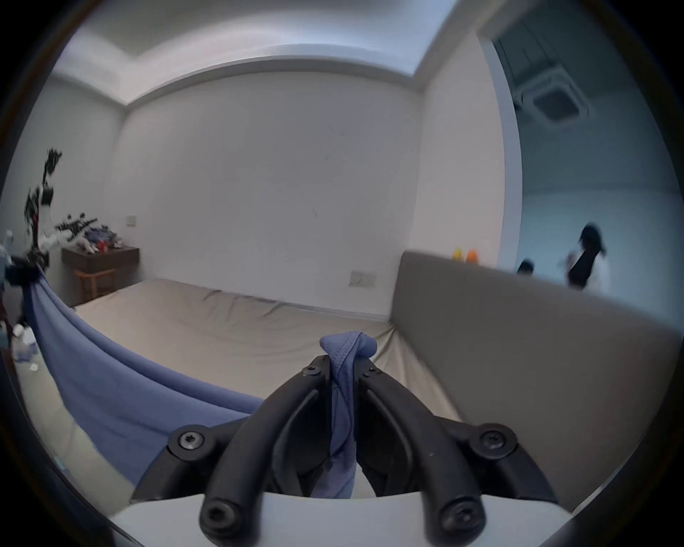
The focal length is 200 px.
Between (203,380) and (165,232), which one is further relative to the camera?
(165,232)

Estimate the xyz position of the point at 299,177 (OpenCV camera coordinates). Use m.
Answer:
(-0.288, -0.648, 1.237)

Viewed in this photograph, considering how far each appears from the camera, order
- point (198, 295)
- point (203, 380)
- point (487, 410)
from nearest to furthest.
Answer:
point (487, 410) → point (203, 380) → point (198, 295)

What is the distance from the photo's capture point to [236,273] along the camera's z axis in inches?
52.15

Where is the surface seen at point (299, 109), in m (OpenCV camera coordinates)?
(-0.313, -1.195, 1.136)

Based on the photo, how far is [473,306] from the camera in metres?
0.57

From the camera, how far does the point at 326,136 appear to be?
46.88 inches

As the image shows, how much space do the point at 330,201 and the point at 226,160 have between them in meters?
0.85

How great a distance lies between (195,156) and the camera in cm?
114.2

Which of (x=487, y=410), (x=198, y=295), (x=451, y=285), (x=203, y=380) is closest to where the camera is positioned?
(x=487, y=410)

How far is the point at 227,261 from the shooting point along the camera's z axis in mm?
1307

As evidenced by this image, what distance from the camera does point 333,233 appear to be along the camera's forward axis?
1.31 meters

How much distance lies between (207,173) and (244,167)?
0.32 m

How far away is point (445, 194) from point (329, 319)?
1.00 meters

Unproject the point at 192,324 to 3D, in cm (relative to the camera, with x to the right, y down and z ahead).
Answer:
(-73.4, 25.0, 80.1)

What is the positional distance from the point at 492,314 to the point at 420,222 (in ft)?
2.82

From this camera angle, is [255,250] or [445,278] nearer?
[445,278]

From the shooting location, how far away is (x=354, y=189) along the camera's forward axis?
1269 mm

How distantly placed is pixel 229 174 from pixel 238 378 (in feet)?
4.35

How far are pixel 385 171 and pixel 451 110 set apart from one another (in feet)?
2.00

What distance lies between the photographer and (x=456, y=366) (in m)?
0.58

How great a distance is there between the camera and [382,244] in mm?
1341

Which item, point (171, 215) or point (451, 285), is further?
point (171, 215)
